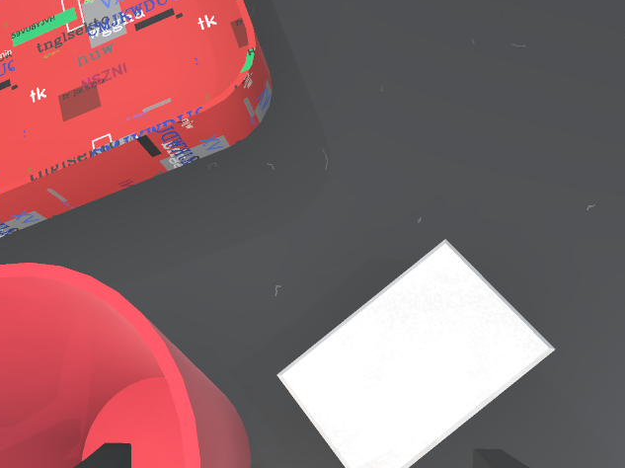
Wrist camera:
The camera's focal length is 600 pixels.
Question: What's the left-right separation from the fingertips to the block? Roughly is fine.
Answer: 3 centimetres right

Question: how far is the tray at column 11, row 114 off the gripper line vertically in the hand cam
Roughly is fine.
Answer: 10 centimetres up

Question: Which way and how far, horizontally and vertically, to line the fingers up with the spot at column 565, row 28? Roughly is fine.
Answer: 10 centimetres right, 12 centimetres up

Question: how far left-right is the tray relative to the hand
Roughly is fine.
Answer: 12 centimetres left

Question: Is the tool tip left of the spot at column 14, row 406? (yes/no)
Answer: no

